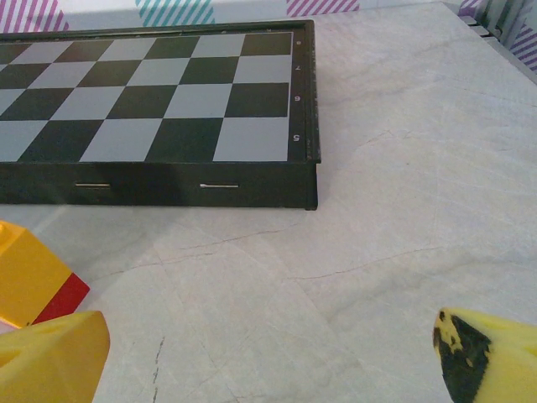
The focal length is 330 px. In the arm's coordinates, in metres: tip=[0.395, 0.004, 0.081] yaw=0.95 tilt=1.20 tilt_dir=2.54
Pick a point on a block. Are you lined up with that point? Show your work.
Block: at (25, 281)
Spot straight below the gripper: (277, 388)
Gap right in the image: about -0.109 m
Gap up in the image: about 0.034 m
Image right, in the arm's axes = (cos(yaw), sin(yaw)) = (cos(0.95), sin(0.95)) = (0.582, 0.813)
Image up, in the arm's axes = (-sin(yaw), cos(yaw)) = (-0.813, 0.582)
Move = gap right * image right + gap up * image up = -0.109 * (0.582, 0.813) + 0.034 * (-0.813, 0.582) = (-0.091, -0.069) m
Target = tip + move = (0.395, 0.004) + (-0.091, -0.069) = (0.304, -0.065) m
Distance to move = sqrt((-0.091)^2 + (-0.069)^2) = 0.114 m
Lined up (within 0.02 m)? 0.114 >= 0.02, so no
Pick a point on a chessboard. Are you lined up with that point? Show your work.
Chessboard: at (160, 110)
Spot straight below the gripper: (277, 388)
Gap right in the image: about -0.072 m
Gap up in the image: about 0.154 m
Image right, in the arm's axes = (cos(yaw), sin(yaw)) = (cos(0.95), sin(0.95)) = (0.582, 0.813)
Image up, in the arm's axes = (-sin(yaw), cos(yaw)) = (-0.813, 0.582)
Move = gap right * image right + gap up * image up = -0.072 * (0.582, 0.813) + 0.154 * (-0.813, 0.582) = (-0.167, 0.031) m
Target = tip + move = (0.395, 0.004) + (-0.167, 0.031) = (0.228, 0.035) m
Distance to move = sqrt((-0.167)^2 + 0.031^2) = 0.170 m
Lined up (within 0.02 m)? 0.170 >= 0.02, so no
